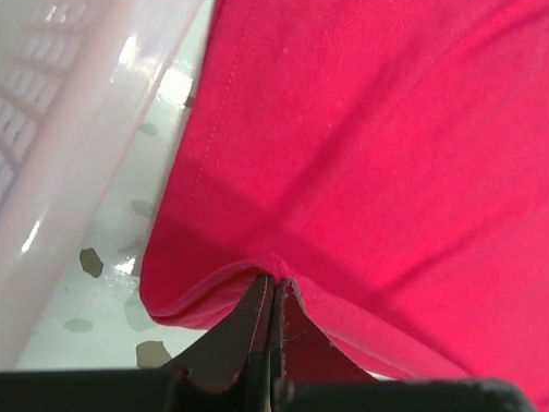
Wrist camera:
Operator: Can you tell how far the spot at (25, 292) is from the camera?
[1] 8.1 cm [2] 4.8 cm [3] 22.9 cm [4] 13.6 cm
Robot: 1
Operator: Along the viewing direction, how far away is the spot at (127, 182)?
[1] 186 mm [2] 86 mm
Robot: 1
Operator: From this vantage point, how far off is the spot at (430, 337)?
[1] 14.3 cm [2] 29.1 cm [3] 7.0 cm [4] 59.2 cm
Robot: 2
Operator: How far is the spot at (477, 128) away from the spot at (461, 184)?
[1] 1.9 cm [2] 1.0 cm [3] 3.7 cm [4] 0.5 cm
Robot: 3
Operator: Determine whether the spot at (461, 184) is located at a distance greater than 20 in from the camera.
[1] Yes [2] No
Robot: 2
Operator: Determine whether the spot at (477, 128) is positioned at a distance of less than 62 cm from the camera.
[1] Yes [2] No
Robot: 1
